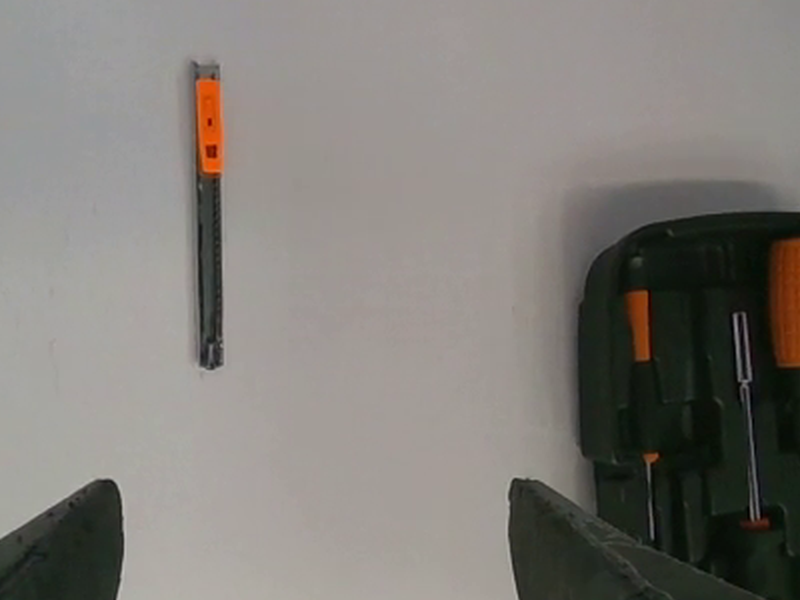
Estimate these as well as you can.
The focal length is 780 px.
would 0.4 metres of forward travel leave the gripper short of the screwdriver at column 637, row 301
No
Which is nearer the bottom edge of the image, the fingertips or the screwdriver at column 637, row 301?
The fingertips
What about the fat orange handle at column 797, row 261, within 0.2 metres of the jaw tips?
No
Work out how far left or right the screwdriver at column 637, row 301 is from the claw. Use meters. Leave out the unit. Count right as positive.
+0.146
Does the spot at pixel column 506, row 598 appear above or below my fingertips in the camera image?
Below
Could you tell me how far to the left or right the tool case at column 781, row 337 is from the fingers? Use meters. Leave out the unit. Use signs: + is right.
+0.230
